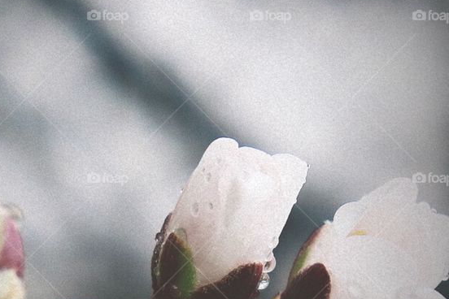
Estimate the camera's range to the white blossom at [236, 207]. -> The camera is 9.7cm from the white blossom at [236, 207].
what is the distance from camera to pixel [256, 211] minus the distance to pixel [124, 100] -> Depth difference is -2.1cm.
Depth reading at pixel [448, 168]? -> Pixel [448, 168] sits about 12.3cm away.
